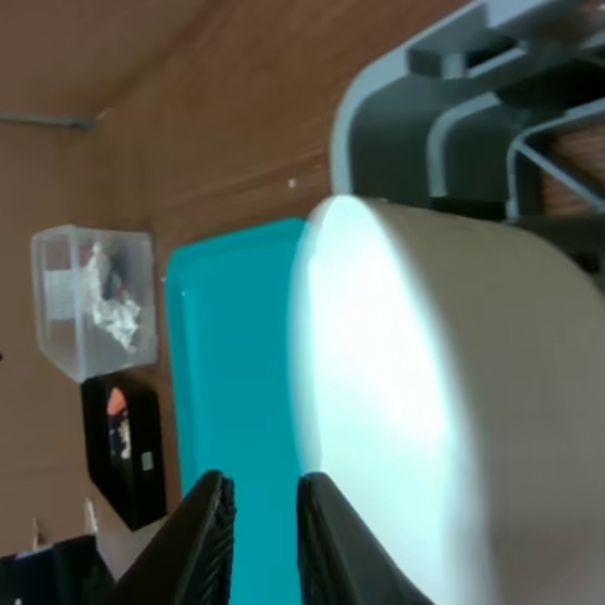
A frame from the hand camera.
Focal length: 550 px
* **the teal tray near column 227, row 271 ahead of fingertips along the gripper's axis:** 38.6 centimetres
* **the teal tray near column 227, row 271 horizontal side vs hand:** left
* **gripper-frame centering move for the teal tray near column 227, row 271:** left 3.4 centimetres, down 10.9 centimetres
